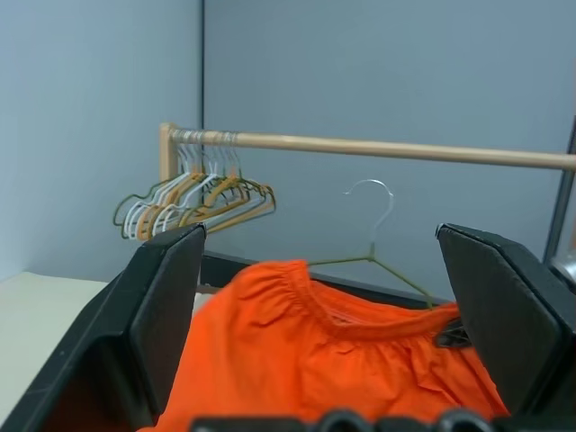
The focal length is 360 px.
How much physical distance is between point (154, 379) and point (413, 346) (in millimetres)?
324

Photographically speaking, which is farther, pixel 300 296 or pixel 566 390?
pixel 300 296

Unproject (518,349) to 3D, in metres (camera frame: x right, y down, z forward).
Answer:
(0.048, 0.027, 0.071)

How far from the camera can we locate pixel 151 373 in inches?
2.63

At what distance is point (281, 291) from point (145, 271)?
289mm

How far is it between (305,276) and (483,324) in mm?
274

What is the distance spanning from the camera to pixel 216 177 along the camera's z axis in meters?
0.683

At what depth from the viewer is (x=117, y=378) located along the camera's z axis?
6.3 centimetres

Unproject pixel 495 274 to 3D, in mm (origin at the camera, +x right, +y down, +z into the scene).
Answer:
(47, 13, 78)

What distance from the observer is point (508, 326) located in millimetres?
74

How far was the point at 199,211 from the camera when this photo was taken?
64.0cm

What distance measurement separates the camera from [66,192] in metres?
0.789

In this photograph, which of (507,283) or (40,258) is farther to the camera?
(40,258)

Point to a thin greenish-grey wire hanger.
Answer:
[373, 236]

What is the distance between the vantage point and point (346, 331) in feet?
1.134

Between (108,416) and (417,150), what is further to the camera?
(417,150)

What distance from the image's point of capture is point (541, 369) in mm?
65

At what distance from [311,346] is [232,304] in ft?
0.289
